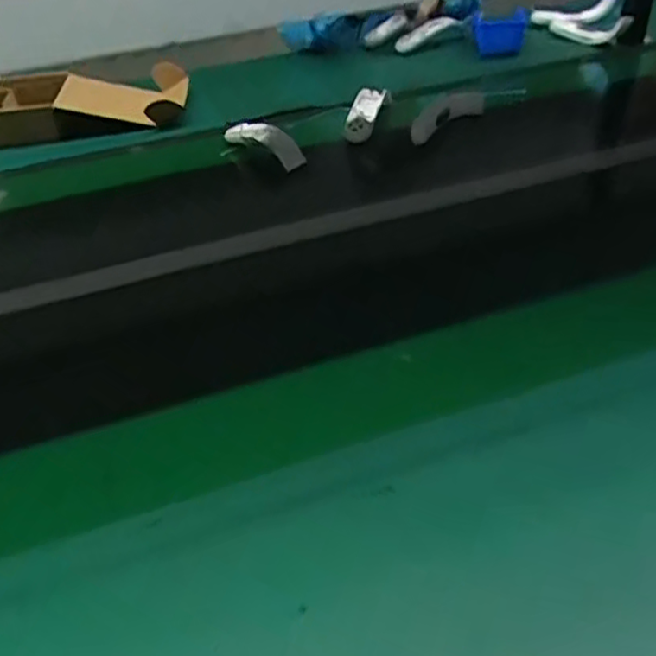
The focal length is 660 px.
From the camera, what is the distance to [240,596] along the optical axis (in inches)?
23.56

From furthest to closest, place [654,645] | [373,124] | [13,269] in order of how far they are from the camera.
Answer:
[13,269] > [373,124] > [654,645]

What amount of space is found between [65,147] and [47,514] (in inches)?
36.60

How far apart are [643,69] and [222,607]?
1394 mm

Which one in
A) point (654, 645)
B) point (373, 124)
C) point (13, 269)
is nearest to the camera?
point (654, 645)

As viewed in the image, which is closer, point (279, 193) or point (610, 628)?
point (610, 628)

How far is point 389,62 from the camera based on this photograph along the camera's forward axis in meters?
1.55

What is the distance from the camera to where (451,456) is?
0.65 m

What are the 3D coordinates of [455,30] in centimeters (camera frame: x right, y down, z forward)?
(27.6, -64.2, 143.8)

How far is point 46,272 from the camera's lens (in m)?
1.70

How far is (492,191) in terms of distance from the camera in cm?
106.8

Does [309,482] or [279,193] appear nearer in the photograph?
[309,482]

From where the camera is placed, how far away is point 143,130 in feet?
4.21

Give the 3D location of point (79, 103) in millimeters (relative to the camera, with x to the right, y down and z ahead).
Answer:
(-473, -427, 1263)

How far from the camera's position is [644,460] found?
0.65 metres

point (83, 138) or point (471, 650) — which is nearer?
point (471, 650)

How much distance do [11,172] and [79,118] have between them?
227 mm

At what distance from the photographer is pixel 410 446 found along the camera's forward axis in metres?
0.65

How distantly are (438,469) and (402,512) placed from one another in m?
0.06

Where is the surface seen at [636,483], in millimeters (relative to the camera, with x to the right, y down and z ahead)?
(296, 149, 639)

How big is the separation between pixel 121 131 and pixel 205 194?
7.73 inches

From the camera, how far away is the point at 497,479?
64.0 cm

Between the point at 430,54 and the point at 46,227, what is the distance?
97.4 centimetres
